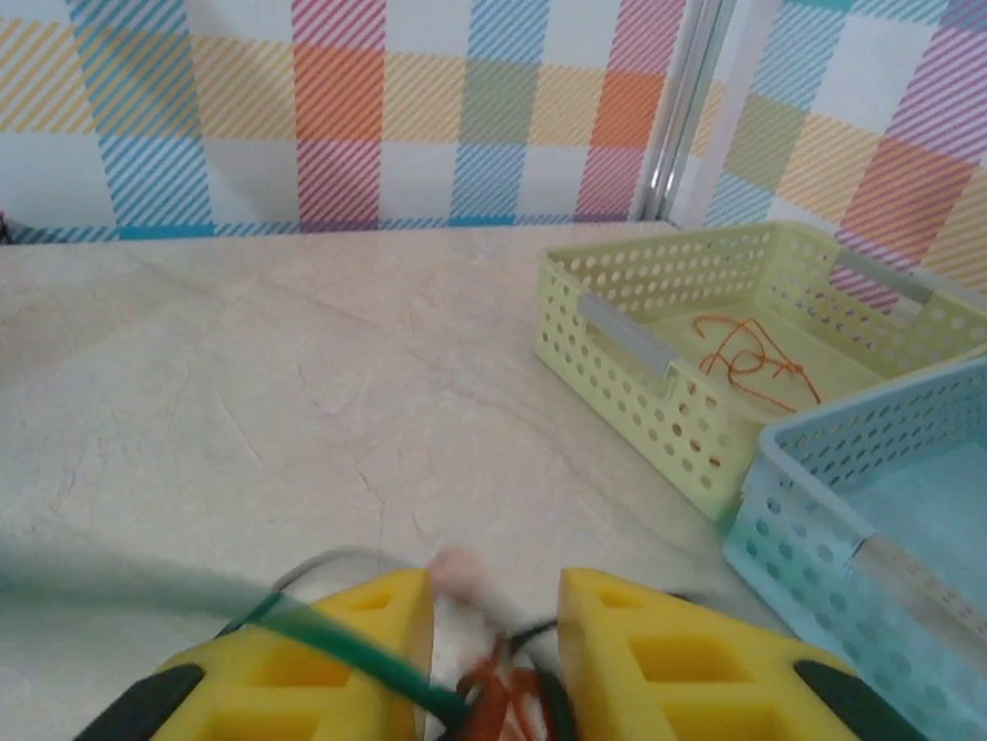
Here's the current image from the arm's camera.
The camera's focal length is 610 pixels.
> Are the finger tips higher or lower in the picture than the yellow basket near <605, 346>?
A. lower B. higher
A. lower
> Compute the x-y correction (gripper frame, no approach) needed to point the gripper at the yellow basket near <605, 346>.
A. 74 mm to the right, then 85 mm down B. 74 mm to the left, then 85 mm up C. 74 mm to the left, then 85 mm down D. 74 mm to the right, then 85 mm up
A. 74 mm to the right, then 85 mm down
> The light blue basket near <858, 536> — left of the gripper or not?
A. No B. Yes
A. No
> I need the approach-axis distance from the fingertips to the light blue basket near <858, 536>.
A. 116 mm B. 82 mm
A. 116 mm
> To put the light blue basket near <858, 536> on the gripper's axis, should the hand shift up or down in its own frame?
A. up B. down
B. down
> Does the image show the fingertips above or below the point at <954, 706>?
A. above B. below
A. above
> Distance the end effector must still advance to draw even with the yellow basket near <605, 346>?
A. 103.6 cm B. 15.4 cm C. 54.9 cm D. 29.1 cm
D. 29.1 cm
